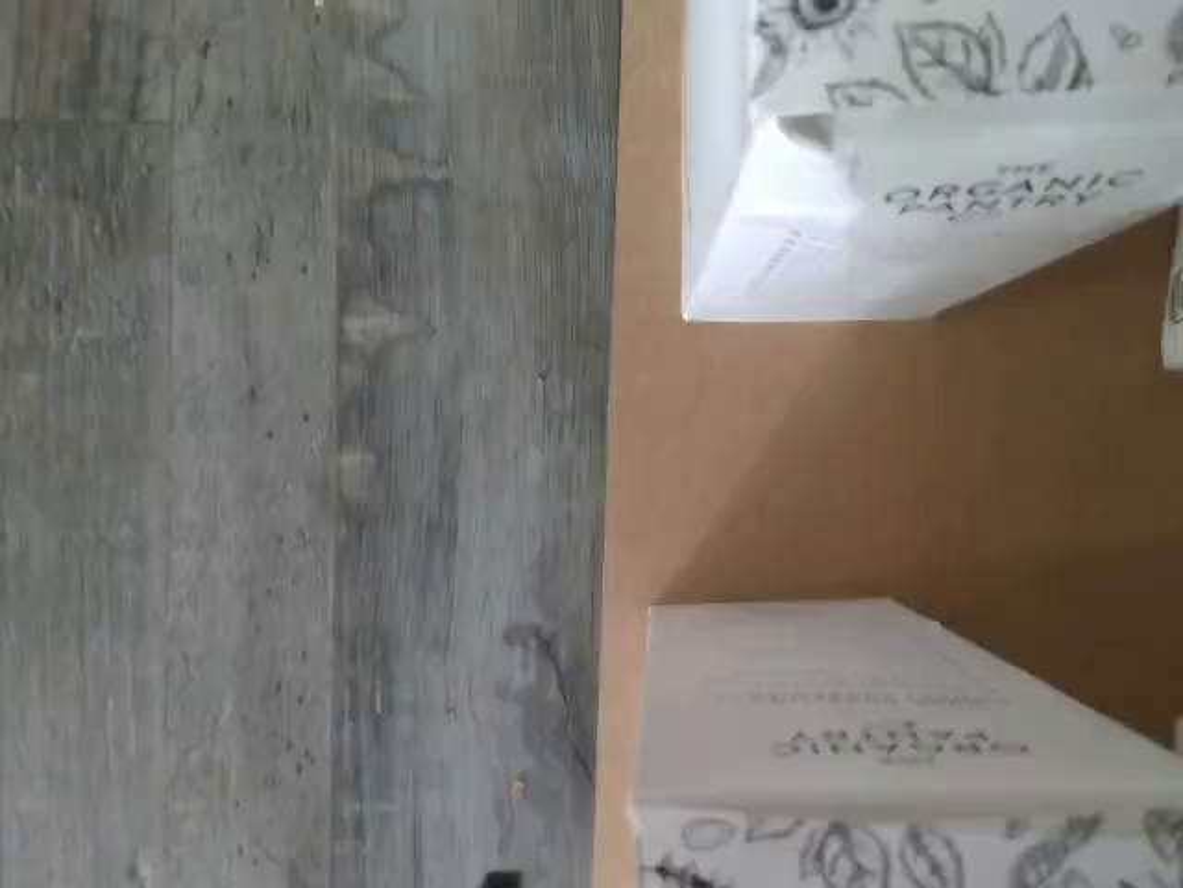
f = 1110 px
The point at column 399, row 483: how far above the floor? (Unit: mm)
around 0 mm
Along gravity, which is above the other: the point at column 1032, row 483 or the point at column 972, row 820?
the point at column 972, row 820
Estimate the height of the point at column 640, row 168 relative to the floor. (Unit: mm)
around 71 mm
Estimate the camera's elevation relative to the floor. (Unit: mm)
around 374 mm
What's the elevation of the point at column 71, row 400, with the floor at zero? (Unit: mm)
around 0 mm
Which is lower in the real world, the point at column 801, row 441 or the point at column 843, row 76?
the point at column 801, row 441
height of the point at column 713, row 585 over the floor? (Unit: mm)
around 72 mm
